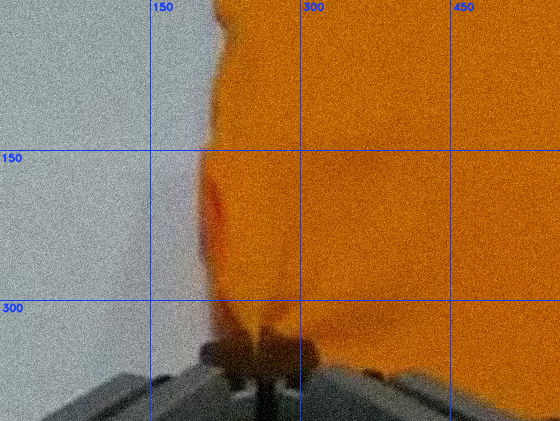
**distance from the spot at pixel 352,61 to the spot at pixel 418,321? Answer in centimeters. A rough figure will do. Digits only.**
17

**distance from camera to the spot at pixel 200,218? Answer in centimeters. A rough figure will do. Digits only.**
31

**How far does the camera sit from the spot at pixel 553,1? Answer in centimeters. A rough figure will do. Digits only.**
50

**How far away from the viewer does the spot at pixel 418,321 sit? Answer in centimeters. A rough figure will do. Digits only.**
28

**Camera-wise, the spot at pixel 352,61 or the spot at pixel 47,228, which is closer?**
spot at pixel 47,228

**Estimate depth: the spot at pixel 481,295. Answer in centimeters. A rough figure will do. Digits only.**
29

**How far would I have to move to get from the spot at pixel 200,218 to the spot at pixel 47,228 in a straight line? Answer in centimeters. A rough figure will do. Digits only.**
5

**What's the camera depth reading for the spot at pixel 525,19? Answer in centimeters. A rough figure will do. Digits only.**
47

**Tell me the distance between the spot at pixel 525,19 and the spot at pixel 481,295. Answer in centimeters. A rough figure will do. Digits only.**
23

